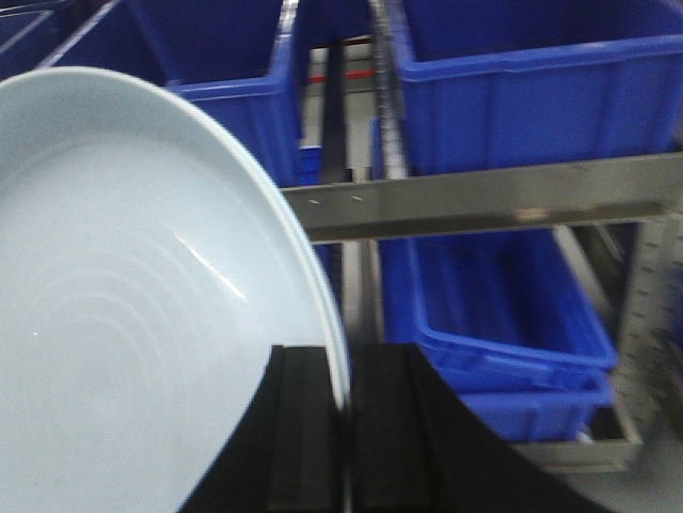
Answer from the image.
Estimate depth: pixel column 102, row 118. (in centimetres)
14.8 centimetres
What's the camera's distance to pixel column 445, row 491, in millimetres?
69 millimetres
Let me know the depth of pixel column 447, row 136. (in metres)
0.663 metres
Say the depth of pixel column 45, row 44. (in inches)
40.8 inches
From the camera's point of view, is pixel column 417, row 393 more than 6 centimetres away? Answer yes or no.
yes
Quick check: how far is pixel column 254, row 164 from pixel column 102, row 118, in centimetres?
5.1 centimetres
